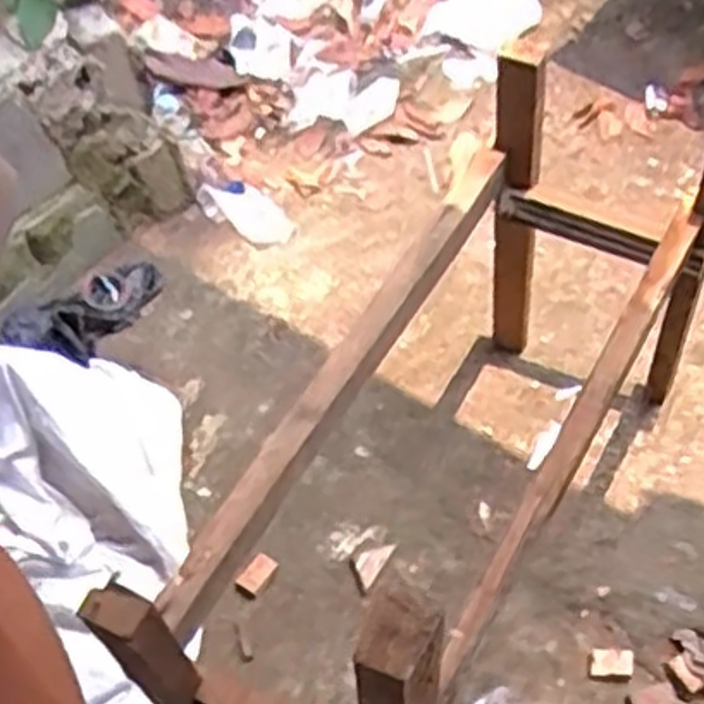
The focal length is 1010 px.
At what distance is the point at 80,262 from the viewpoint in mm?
1977

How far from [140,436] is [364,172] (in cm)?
74.9

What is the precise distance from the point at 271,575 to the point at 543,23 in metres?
1.525

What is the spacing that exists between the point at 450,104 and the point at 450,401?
0.748 metres

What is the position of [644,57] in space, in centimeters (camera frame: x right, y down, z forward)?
(63.2, -62.4, 224.6)

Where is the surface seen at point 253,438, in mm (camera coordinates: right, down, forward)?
(-168, 153, 1774)

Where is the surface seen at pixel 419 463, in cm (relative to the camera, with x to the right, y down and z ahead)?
(11.2, 18.8, 167.8)

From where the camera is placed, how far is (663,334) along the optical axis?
65.01 inches

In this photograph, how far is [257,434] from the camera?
1.777 m

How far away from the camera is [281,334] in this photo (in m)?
1.855

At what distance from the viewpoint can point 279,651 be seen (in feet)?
4.863

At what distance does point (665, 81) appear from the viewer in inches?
87.04

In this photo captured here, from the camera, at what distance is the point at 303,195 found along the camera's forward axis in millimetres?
2082

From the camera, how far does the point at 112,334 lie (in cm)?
186.0

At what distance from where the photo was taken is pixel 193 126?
219.2 centimetres

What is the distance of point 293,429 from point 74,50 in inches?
36.49

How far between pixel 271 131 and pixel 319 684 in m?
1.193
